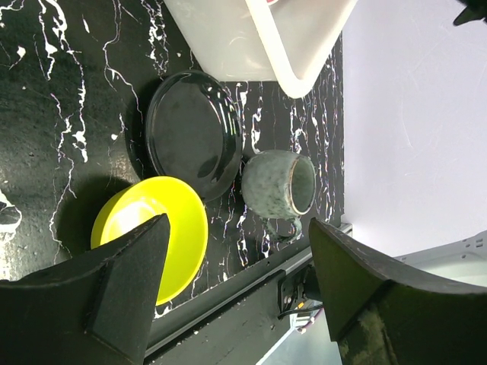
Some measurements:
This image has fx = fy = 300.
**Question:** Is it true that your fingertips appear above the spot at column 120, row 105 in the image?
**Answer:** no

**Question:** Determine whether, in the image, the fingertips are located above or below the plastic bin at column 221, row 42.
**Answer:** below

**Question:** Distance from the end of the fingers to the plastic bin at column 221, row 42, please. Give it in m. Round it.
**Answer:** ~0.22 m

